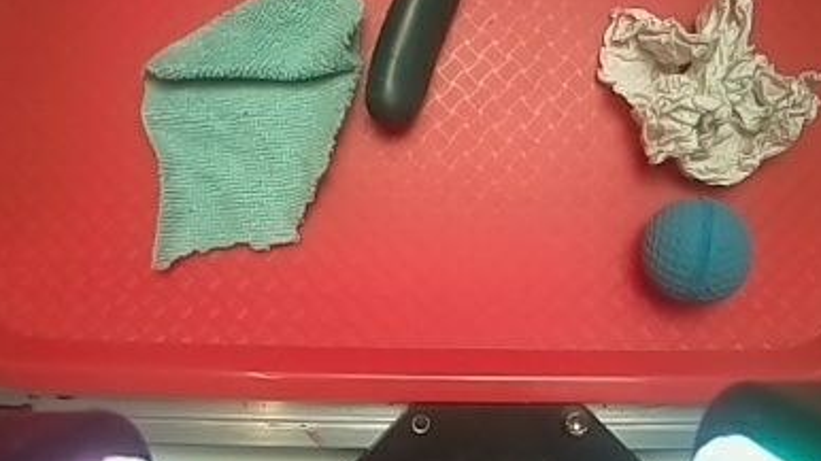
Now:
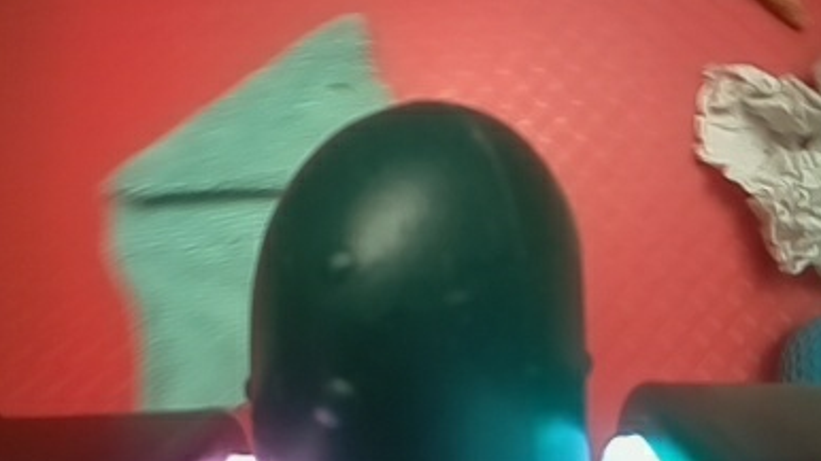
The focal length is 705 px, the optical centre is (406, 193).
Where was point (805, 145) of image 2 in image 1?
[680, 72]
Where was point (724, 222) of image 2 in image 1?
[615, 129]
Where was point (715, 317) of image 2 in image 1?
[601, 201]
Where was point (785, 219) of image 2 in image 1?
[653, 122]
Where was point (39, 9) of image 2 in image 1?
out of view
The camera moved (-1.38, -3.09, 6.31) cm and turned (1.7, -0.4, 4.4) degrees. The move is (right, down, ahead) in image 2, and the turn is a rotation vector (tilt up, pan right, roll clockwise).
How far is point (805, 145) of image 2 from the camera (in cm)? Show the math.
In image 1: (680, 72)
Lens distortion: too large to triangulate
Depth by eye ≈ 19.4 cm
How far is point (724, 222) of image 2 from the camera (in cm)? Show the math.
In image 1: (615, 129)
Lens distortion: small
Without the rotation = (615, 129) rotated by (-1.7, 0.4, -4.4) degrees = (615, 134)
Parallax in x = 615 - 724 = -109 px
Pixels from centre = 615 - 406 = 209 px
Depth = (focal length · move right - pixels from centre · move ahead) / parallax = (705 · (-1.38) - 209 · 6.31) / (-109) = (-972.9 - 1318.79) / (-109) = -2291.69 / (-109) = 21.0 cm
